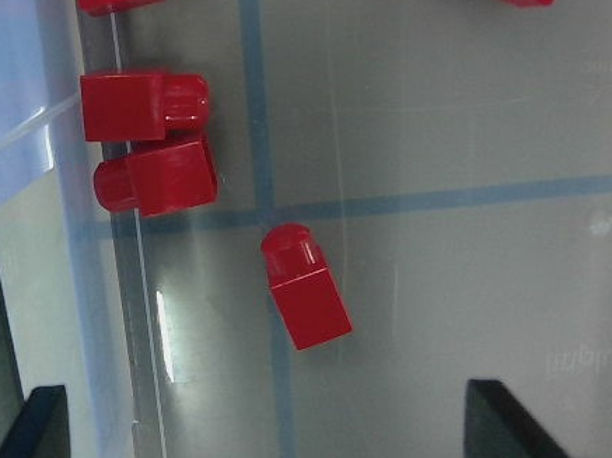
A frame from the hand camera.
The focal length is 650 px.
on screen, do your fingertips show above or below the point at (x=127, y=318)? below
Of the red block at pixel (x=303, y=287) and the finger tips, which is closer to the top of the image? the red block at pixel (x=303, y=287)
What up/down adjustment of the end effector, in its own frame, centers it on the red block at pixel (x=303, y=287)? 21 millimetres down
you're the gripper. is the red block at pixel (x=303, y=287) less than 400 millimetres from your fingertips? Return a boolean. true
